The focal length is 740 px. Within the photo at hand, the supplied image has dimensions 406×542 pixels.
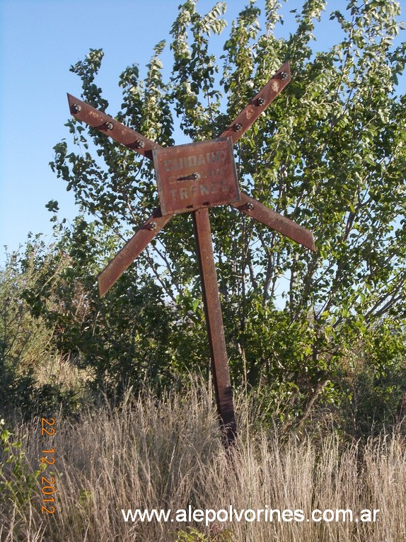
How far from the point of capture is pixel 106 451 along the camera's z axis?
490 cm

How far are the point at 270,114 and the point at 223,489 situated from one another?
12.6 ft

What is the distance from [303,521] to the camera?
166 inches

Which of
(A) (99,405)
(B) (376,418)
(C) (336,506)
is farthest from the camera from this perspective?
(B) (376,418)

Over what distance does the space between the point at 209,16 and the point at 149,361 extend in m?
3.42

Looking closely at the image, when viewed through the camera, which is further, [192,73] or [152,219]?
[192,73]

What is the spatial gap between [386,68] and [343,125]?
2.34 ft

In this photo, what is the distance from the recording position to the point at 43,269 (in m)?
8.15

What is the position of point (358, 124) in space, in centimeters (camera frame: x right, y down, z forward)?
(155, -146, 732)

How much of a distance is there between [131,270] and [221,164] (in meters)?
2.46

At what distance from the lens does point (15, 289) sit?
9281mm

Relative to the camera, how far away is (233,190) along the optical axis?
16.9 ft

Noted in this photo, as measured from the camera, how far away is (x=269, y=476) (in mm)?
4527

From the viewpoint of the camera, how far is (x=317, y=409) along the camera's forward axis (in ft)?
25.0

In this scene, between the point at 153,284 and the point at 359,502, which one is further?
the point at 153,284

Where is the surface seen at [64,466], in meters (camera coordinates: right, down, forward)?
(-0.90, 1.27, 4.77)

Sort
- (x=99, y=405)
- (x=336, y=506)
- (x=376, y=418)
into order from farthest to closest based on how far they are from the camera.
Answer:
(x=376, y=418), (x=99, y=405), (x=336, y=506)

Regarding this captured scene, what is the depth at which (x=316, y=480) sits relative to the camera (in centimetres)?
493

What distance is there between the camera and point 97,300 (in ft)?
24.5

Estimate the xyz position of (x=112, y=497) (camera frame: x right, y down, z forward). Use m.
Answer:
(-0.54, 1.33, 4.34)

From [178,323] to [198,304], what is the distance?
928mm

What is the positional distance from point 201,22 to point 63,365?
4.80 m

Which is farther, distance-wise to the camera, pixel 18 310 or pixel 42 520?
pixel 18 310
